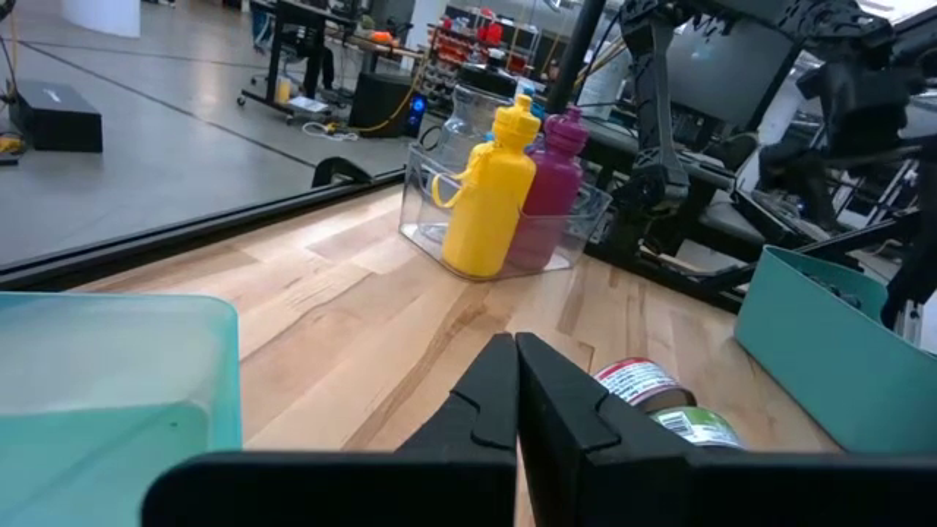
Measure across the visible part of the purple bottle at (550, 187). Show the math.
Real span: about 19.4 cm
Edge pixels: (533, 269), (568, 109)
Span in pixels = sqrt((568 - 533)^2 + (269 - 109)^2) = 164 px
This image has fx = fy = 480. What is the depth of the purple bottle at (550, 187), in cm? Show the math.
Depth = focal length * real span / span in pixels = 480 * 19.4 / 164 = 56.8 cm
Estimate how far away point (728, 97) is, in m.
0.896
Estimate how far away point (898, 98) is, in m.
0.445
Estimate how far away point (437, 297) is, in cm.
46.1
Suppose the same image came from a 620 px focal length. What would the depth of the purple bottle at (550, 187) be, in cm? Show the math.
Depth = focal length * real span / span in pixels = 620 * 19.4 / 164 = 73.3 cm
